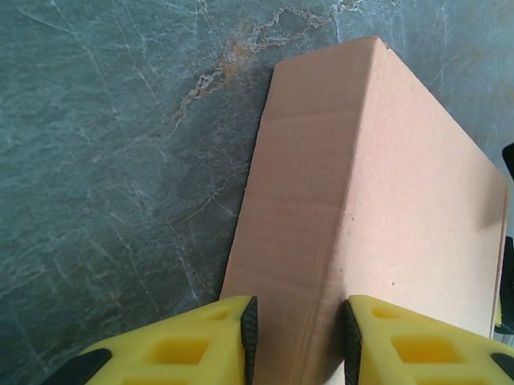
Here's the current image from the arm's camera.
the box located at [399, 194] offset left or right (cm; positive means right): 3.1
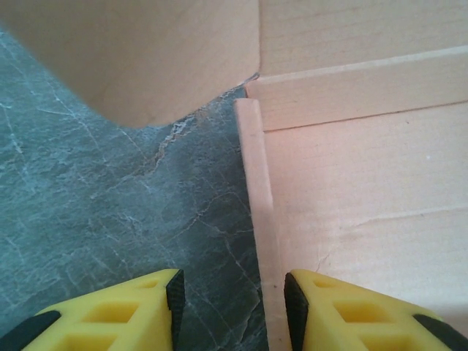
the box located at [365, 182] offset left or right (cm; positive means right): 5.6
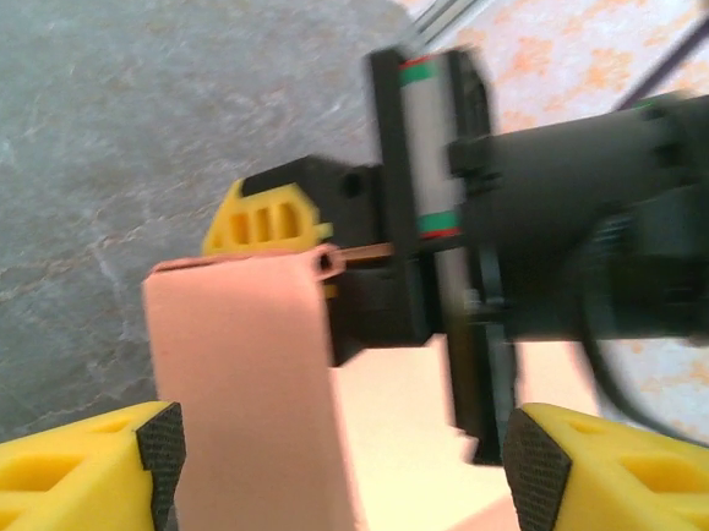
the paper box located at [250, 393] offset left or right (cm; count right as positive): -2.1
